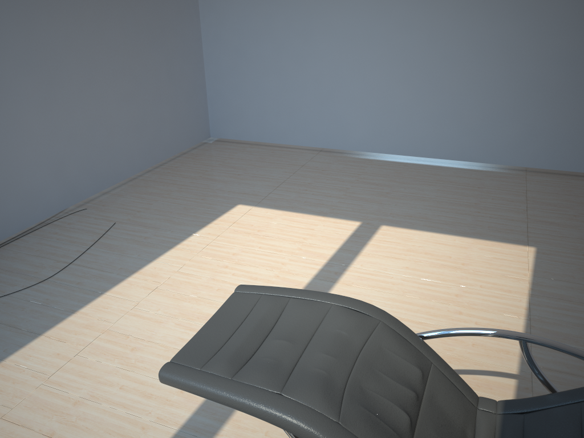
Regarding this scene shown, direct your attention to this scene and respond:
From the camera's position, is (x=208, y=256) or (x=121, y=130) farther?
(x=121, y=130)

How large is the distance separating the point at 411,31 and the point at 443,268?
2977 millimetres

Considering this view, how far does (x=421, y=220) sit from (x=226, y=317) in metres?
2.81

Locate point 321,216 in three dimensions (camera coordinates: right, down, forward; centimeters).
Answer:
(27, -2, 455)

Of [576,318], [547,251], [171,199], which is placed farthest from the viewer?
[171,199]

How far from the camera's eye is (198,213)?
15.3 ft

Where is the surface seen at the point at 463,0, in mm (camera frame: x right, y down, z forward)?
(1748, -2223, 5141)

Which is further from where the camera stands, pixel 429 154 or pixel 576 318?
pixel 429 154

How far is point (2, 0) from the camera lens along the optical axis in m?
3.86

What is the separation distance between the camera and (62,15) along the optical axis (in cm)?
440

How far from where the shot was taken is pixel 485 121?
552cm

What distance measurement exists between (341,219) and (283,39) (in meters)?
2.69

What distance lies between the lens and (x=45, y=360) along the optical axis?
2.84 m

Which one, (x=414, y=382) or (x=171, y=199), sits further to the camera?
(x=171, y=199)

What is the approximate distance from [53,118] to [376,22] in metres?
3.46

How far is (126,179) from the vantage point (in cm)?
546

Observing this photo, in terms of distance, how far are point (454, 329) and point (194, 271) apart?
7.14ft

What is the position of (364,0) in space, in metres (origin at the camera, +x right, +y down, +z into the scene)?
(0.79, -2.38, 5.50)

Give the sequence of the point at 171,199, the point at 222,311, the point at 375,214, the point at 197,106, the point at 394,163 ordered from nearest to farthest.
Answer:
the point at 222,311 → the point at 375,214 → the point at 171,199 → the point at 394,163 → the point at 197,106

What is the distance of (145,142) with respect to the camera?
5.68m

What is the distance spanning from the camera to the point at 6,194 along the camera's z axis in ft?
13.5

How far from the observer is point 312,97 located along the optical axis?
20.2 feet

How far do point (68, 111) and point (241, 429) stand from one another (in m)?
3.48
